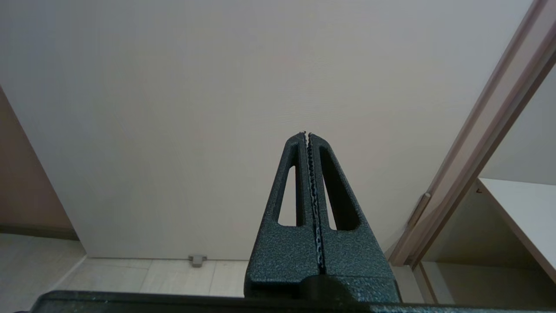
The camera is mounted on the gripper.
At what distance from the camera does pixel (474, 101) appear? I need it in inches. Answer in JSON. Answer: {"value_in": 21.4}
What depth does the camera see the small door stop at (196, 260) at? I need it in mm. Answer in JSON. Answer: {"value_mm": 835}
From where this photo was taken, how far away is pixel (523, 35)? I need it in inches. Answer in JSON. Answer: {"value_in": 18.1}
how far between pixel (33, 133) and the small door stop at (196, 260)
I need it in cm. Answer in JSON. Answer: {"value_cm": 52.0}
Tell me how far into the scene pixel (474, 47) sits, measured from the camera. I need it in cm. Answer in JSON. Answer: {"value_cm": 47.8}
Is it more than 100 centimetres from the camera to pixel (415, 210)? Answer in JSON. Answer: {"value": false}
